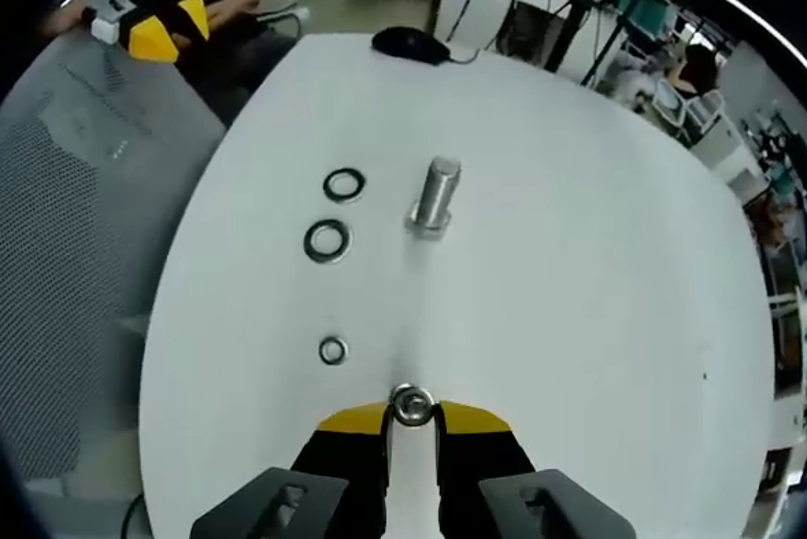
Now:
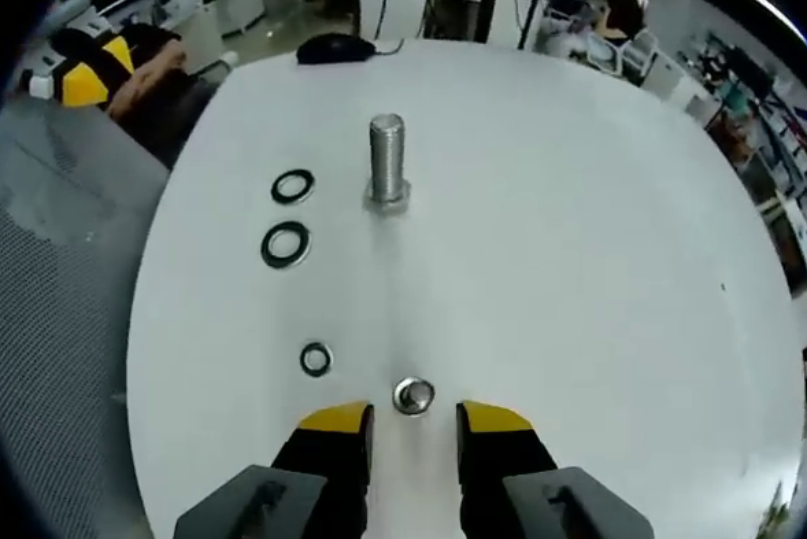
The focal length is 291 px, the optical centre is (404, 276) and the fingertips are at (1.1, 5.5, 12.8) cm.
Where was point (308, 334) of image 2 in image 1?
[330, 327]
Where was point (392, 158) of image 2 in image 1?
[442, 198]
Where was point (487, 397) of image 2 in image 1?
[466, 400]
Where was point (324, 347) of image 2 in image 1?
[341, 341]
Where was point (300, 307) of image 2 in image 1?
[328, 302]
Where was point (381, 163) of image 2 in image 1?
[431, 196]
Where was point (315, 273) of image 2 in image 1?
[349, 273]
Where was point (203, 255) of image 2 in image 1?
[246, 230]
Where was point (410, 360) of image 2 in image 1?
[415, 366]
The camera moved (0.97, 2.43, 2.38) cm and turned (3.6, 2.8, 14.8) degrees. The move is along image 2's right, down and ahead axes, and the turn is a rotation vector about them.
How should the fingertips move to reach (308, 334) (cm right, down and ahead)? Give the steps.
In image 1: (330, 327)
Lens distortion: small
Corrected for the turn = (330, 327) rotated by (-3.6, -2.8, -14.8) degrees = (332, 366)
Parallax in y = 366 - 334 = 32 px
Pixels from centre = 366 - 276 = 90 px
Depth = (focal length · move down - pixels from centre · move ahead) / parallax = (291 · 2.43 - 90 · 2.38) / 32 = (707.13 - 214.2) / 32 = 492.93 / 32 = 15.4 cm
Right of the camera ≈ -5.4 cm
Down from the camera ≈ 3.3 cm
Offset = (right, down, depth) - fingertips = (-5.4, 3.3, 15.4) - (1.1, 5.5, 12.8) = (-6.5, -2.2, 2.6) cm
Would the fingertips close on that exact spot? no
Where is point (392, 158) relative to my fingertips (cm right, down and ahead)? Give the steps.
In image 1: (442, 198)
Lens distortion: small
Corrected for the turn = (442, 198) rotated by (-3.6, -2.8, -14.8) degrees = (409, 212)
Parallax in y = 212 - 158 = 54 px
Pixels from centre = 212 - 276 = -64 px
Depth = (focal length · move down - pixels from centre · move ahead) / parallax = (291 · 2.43 - (-64) · 2.38) / 54 = (707.13 - (-152.32)) / 54 = 859.45 / 54 = 15.9 cm
Right of the camera ≈ -0.7 cm
Down from the camera ≈ -6.8 cm
Offset = (right, down, depth) - fingertips = (-0.7, -6.8, 15.9) - (1.1, 5.5, 12.8) = (-1.8, -12.3, 3.1) cm
Would the fingertips close on that exact spot? no
